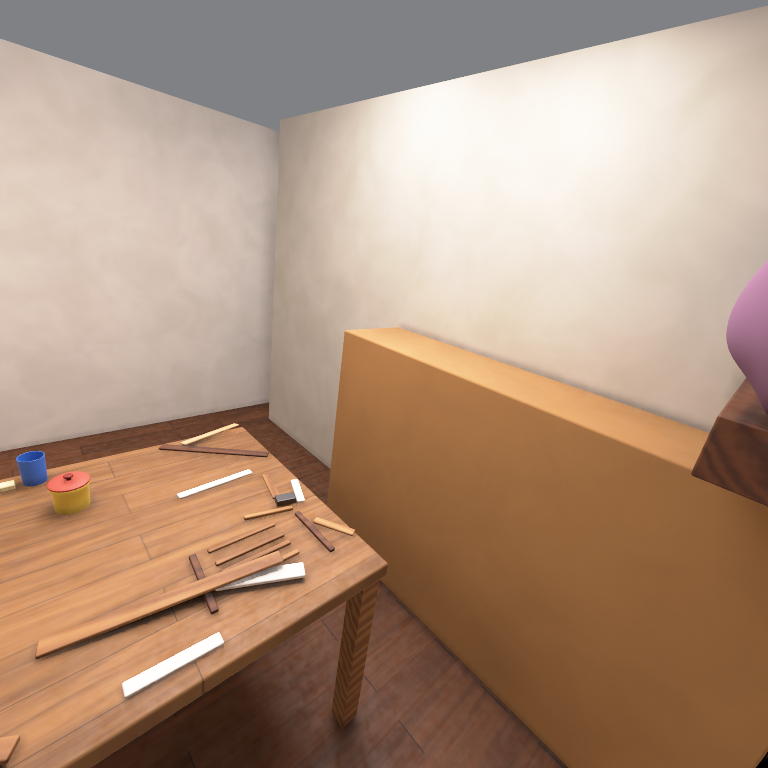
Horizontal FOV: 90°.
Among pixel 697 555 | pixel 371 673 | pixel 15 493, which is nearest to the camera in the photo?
pixel 697 555

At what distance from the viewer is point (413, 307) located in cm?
216.6

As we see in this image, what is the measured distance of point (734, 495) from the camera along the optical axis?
0.96 m

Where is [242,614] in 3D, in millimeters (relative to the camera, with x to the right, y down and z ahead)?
(-365, 594, 995)

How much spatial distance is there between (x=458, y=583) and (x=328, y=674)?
65.2 cm

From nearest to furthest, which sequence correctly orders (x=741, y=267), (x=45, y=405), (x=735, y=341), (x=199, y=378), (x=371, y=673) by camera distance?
(x=735, y=341) → (x=741, y=267) → (x=371, y=673) → (x=45, y=405) → (x=199, y=378)

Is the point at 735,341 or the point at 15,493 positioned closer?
the point at 735,341

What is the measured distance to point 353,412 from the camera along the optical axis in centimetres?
204.3

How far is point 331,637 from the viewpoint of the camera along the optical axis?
1.75m

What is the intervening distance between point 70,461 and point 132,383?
2.299 feet

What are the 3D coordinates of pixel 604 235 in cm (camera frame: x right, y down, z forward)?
(82.0, -55.2, 143.6)

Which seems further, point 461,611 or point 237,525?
point 461,611

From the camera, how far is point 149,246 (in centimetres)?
286.0

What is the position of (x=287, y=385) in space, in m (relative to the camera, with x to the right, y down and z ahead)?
(-0.832, 0.013, 3.330)

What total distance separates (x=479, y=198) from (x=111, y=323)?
106.90 inches

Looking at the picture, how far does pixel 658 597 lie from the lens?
1113 millimetres

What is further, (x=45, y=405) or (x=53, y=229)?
(x=45, y=405)

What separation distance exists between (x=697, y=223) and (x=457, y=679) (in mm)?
1951

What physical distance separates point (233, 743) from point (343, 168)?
111.65 inches

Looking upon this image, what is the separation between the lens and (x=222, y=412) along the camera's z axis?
3.67 m

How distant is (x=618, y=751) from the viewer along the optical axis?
126.0 centimetres

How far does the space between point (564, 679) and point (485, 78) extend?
94.70 inches

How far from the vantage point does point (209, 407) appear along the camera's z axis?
359.9cm
